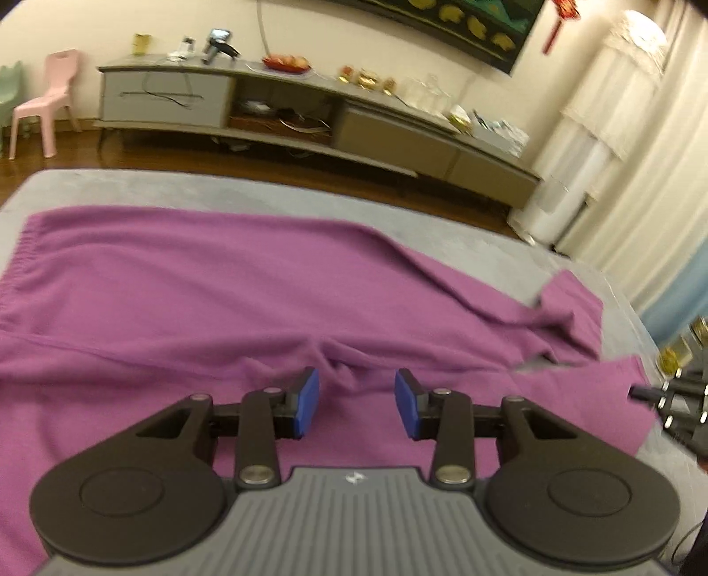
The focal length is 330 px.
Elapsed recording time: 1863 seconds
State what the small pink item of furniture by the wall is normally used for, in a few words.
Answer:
Sitting on.
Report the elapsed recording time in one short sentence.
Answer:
The elapsed recording time is 1863 seconds.
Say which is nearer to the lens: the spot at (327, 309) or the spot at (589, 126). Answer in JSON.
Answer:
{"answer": "spot at (327, 309)"}
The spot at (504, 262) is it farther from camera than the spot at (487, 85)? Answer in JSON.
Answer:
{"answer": false}
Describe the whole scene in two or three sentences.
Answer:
A large purple cloth lies loosely spread over a pale surface, with a black gripper with blue-tipped fingers in the foreground. Behind it, a long low grey cabinet with various small items on top stands against the wall. Small plastic chairs are at the left, and light curtains hang at the right.
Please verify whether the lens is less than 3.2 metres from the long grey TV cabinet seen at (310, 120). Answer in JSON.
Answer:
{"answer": true}
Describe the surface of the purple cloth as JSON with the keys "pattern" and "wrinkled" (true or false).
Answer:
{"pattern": "plain", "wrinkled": true}
